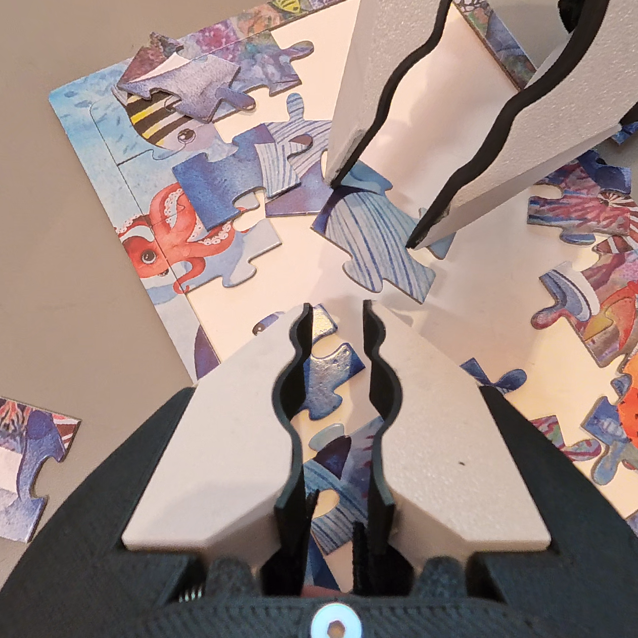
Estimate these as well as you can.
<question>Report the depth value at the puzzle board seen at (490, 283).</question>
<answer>I'd say 17.9 cm.</answer>
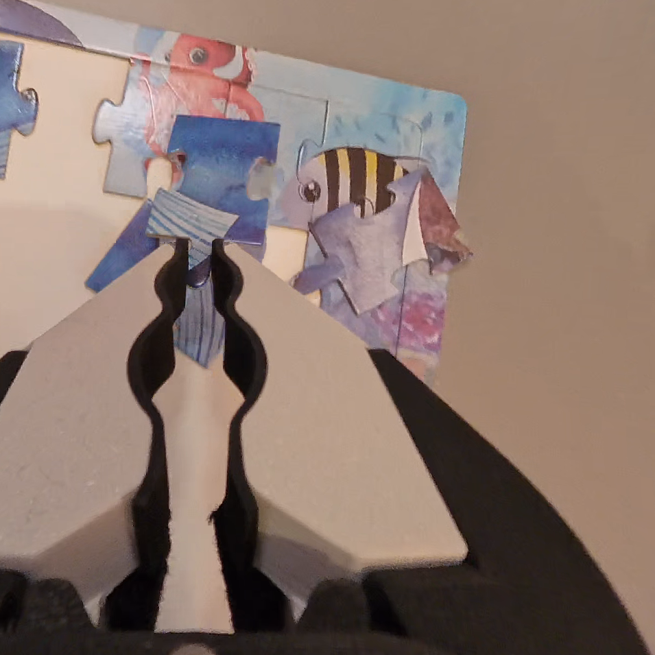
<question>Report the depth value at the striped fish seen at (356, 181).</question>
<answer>I'd say 19.1 cm.</answer>
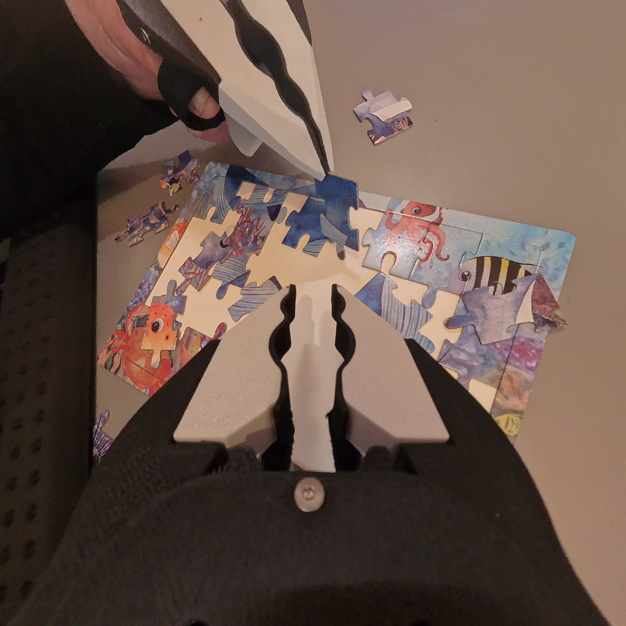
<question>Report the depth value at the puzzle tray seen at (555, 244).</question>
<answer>I'd say 16.4 cm.</answer>
